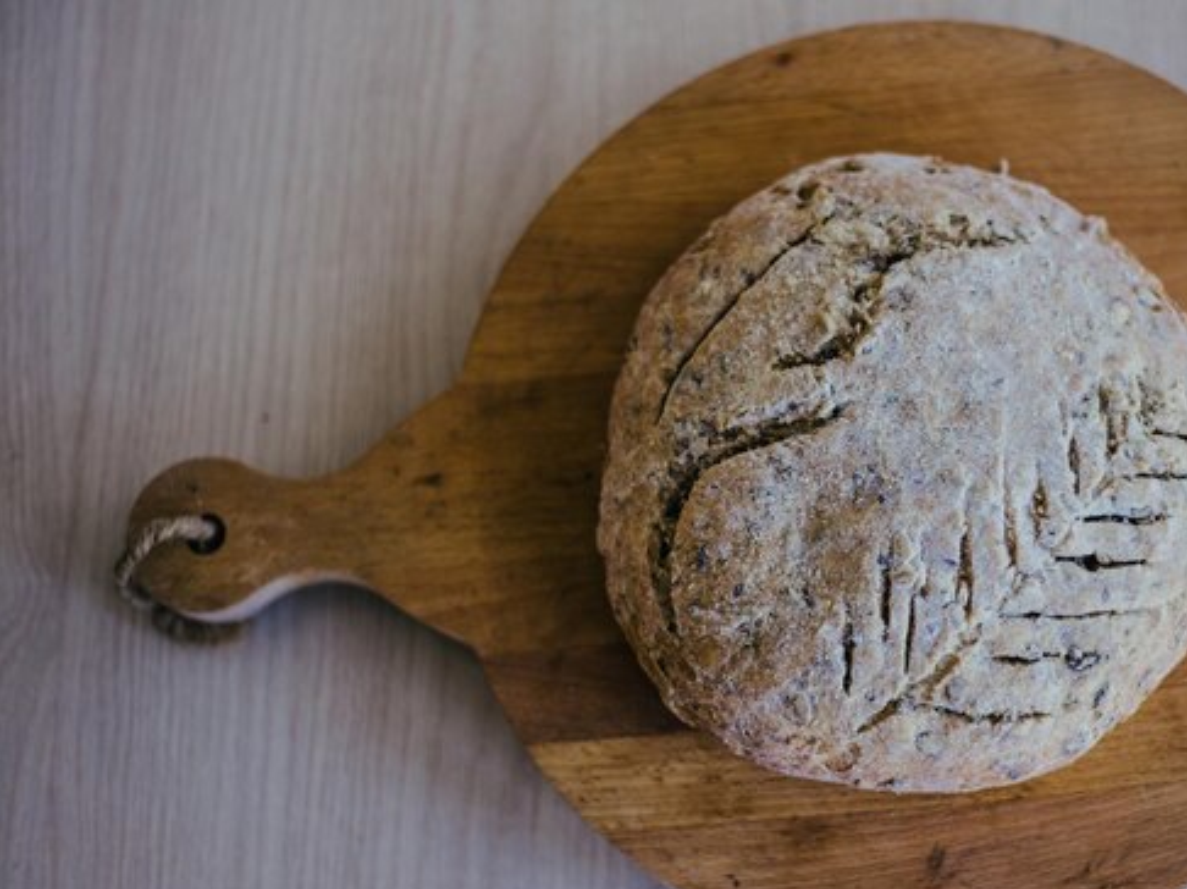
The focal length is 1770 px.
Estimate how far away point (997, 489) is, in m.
0.511
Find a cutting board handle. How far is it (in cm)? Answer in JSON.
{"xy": [294, 528], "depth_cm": 59.3}
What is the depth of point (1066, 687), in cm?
51.7
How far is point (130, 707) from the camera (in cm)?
62.5
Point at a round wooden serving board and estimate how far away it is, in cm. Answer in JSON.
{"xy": [543, 453], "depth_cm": 59.5}
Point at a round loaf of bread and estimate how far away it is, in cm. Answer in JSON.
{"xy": [917, 477], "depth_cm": 51.2}
